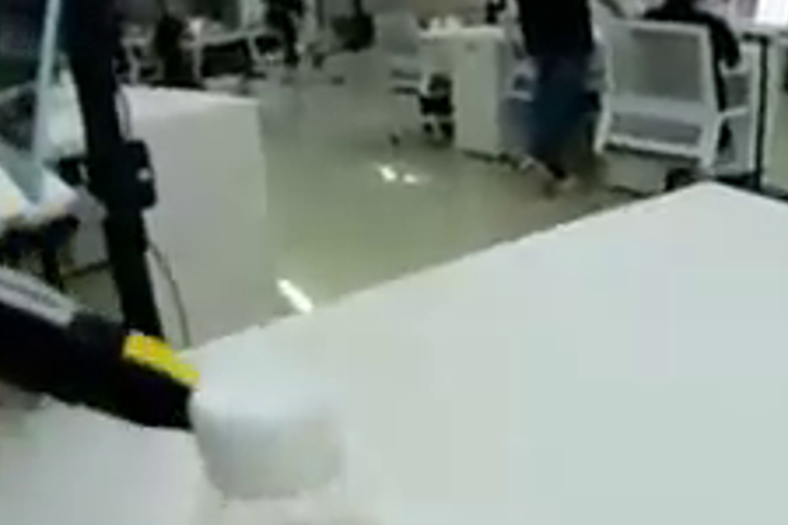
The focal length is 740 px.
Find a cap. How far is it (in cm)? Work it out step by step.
Position in the image: (264, 432)
Opposite edges: (198, 439), (338, 428)
Apparent size = √((338 - 198)² + (439 - 428)²) = 140 px
Actual size ≈ 3.0 cm
Depth = focal length · actual size / apparent size = 740 · 3.0 / 140 = 15.9 cm
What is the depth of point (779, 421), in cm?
42.2
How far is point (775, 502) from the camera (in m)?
0.355
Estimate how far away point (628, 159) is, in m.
2.675
